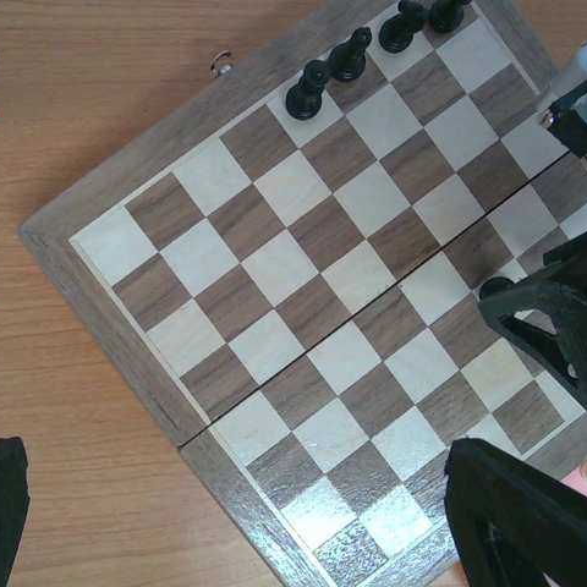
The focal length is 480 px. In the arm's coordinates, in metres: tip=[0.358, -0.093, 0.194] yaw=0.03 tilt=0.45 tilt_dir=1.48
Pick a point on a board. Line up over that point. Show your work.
Board: at (275, 272)
Spot straight below the gripper: (220, 367)
Gap right in the image ≈ 0.030 m
Gap up in the image ≈ 0.050 m
Image right, in the arm's axes = (cos(yaw), sin(yaw)) = (cos(0.03), sin(0.03)) = (1.000, 0.030)
Image up, in the arm's axes = (-sin(yaw), cos(yaw)) = (-0.030, 1.000)
Move = gap right * image right + gap up * image up = 0.030 * (1.000, 0.030) + 0.050 * (-0.030, 1.000) = (0.028, 0.051) m
Target = tip + move = (0.358, -0.093) + (0.028, 0.051) = (0.386, -0.042) m
Length of the move = sqrt(0.028^2 + 0.051^2) = 0.058 m
Already lined up (within 0.02 m)? 0.058 >= 0.02, so no
